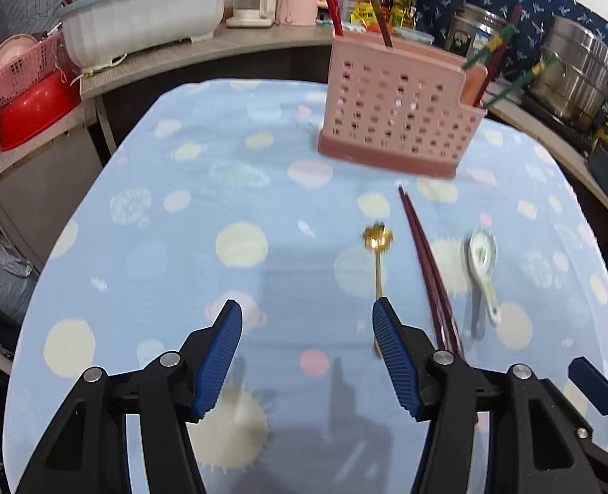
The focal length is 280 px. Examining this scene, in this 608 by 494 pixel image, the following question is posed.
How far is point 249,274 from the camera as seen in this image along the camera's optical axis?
0.732ft

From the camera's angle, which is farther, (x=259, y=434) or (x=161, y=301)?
(x=161, y=301)

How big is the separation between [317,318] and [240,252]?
0.085 metres

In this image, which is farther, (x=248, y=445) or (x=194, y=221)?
(x=194, y=221)

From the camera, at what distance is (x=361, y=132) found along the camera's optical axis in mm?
296

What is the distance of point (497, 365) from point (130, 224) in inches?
14.18

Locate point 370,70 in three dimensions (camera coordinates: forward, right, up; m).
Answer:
(0.233, 0.066, 0.173)

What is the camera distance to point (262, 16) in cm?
62.7

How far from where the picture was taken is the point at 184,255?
0.228 meters

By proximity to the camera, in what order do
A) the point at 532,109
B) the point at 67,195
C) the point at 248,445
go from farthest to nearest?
the point at 532,109 → the point at 67,195 → the point at 248,445

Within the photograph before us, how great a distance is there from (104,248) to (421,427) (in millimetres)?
305

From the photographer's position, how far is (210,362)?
8.2cm

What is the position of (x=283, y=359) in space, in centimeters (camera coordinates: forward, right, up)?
(18.4, -1.4, -7.8)

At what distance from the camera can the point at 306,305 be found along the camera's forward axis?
0.691 ft

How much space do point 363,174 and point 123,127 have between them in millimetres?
514

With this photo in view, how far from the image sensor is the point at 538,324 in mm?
201

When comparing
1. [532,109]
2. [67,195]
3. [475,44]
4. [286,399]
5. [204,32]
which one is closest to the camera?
[286,399]

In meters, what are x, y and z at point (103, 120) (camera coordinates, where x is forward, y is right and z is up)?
(0.429, -0.417, 0.253)

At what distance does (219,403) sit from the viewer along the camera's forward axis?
0.160 m

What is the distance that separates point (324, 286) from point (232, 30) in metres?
0.784

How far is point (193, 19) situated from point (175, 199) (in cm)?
51.1

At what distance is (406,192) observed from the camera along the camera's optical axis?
29.9cm
